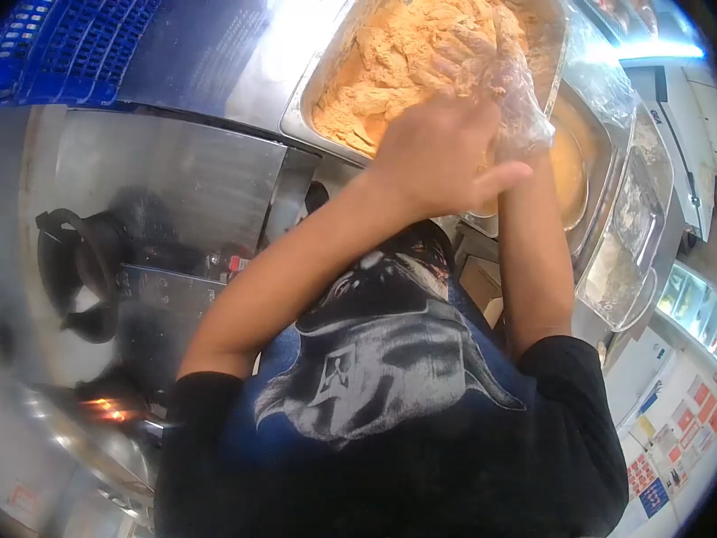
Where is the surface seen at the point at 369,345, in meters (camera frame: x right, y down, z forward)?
(0.006, 0.041, 0.145)

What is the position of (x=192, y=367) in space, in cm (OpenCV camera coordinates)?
(-16.5, 9.8, 22.6)

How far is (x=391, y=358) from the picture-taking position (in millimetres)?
127

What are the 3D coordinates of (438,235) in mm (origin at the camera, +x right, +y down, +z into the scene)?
(133, -55, 441)

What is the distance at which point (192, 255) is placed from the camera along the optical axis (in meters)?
0.483

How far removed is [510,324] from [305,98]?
370mm

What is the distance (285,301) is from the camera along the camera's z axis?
0.756ft

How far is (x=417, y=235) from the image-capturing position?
0.381 metres

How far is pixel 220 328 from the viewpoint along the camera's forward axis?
0.229 metres

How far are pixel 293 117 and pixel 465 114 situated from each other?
7.73 inches

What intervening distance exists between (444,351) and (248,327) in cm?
17.3

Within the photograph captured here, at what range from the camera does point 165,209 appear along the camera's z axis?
47.1 centimetres

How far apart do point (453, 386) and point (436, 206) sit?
0.151 m

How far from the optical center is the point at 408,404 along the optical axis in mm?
98

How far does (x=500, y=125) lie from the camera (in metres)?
0.216

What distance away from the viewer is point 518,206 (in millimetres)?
237
